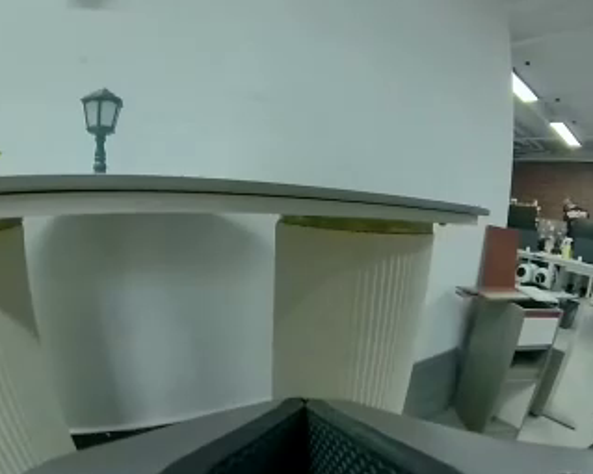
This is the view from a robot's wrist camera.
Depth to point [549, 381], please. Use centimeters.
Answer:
106.3
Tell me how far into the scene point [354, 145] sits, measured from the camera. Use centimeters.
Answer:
85.4
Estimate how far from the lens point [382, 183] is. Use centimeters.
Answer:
91.9
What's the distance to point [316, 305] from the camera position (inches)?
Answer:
16.0
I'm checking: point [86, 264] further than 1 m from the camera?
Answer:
No
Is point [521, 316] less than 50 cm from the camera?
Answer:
No
